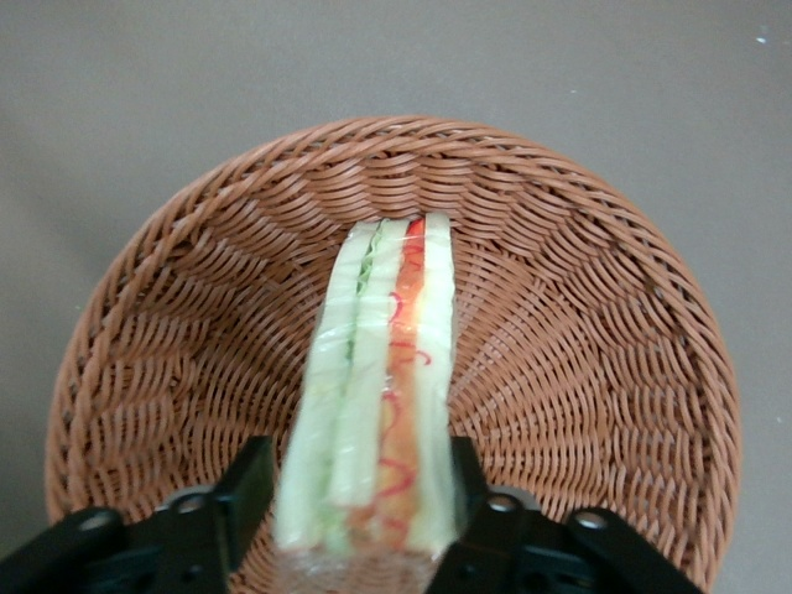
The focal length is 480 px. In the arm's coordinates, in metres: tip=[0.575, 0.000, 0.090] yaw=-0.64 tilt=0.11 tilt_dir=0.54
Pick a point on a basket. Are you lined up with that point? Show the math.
Basket: at (595, 389)
Going straight down, the gripper lands at: (363, 457)
Error right in the image ~ 0.118 m
Error up in the image ~ 0.001 m
Image right, in the arm's axes = (cos(yaw), sin(yaw)) = (cos(-0.64), sin(-0.64)) = (0.802, -0.597)
Image up, in the arm's axes = (-sin(yaw), cos(yaw)) = (0.597, 0.802)
Move = error right * image right + error up * image up = 0.118 * (0.802, -0.597) + 0.001 * (0.597, 0.802) = (0.095, -0.070) m
Target = tip + move = (0.575, 0.000) + (0.095, -0.070) = (0.670, -0.070) m
Distance to move = sqrt(0.095**2 + (-0.070)**2) = 0.118 m
Lined up (within 0.02 m)? 0.118 >= 0.02, so no
